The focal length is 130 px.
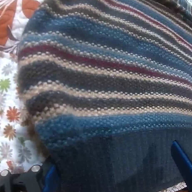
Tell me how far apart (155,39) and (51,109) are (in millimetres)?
164

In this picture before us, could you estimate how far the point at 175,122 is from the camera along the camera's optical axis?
136 mm

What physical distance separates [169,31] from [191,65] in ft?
0.239

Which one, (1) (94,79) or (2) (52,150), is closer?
(2) (52,150)

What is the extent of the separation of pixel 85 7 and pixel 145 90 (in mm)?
125

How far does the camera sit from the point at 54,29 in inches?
4.33

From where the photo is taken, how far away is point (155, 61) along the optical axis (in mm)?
149

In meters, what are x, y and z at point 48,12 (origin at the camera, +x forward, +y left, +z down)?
(0.114, 0.059, -0.093)

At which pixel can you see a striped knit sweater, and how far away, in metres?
(119, 72), 0.131 metres

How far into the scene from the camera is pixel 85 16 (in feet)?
0.416

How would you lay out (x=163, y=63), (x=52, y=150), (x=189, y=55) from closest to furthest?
(x=52, y=150), (x=163, y=63), (x=189, y=55)

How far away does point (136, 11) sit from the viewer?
16.2 centimetres

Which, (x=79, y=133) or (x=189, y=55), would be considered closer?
(x=79, y=133)

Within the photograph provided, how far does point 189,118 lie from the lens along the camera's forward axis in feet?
0.477

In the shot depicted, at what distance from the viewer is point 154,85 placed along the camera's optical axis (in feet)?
0.461

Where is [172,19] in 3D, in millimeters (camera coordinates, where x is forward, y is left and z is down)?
(193, -145, -165)

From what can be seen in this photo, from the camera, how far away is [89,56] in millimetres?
123

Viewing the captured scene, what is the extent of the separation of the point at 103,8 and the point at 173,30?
142 mm
